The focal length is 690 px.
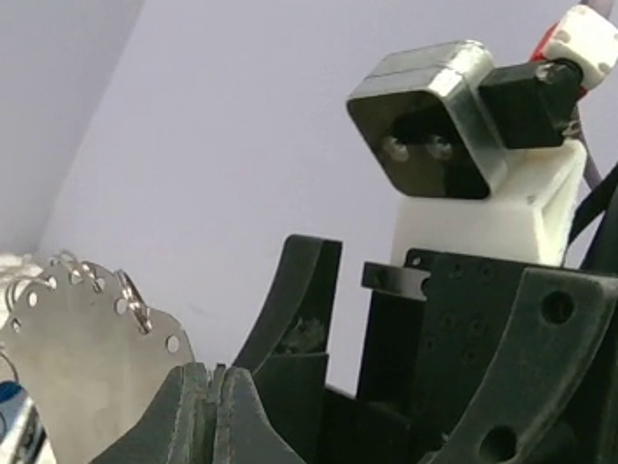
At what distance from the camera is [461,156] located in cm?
20.2

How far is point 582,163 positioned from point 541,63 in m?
0.031

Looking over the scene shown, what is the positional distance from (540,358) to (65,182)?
849 millimetres

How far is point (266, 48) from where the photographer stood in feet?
2.637

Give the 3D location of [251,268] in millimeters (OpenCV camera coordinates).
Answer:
(-69, 44, 806)

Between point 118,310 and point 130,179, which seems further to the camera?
point 130,179

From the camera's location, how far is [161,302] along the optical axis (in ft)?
2.785

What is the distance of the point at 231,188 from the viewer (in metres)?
0.817

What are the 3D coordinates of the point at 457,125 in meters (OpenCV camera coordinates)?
(0.040, -0.029, 0.195)

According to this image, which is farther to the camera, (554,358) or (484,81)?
(484,81)

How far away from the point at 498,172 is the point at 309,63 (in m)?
0.609

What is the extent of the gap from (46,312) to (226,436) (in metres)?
0.082

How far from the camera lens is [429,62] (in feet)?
0.670

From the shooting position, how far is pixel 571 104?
19.7 centimetres

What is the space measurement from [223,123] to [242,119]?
26 millimetres

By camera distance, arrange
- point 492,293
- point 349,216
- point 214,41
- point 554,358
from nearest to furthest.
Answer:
point 554,358
point 492,293
point 349,216
point 214,41

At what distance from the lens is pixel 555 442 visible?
15.2cm

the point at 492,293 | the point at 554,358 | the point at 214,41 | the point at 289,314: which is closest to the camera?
the point at 554,358

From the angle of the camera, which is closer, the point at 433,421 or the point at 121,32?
the point at 433,421

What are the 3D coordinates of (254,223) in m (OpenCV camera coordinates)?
(-0.064, -0.009, 0.805)

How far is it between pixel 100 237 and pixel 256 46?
1.029 ft

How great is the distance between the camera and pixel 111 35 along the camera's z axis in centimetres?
84.5

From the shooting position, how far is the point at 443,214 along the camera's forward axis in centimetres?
22.0
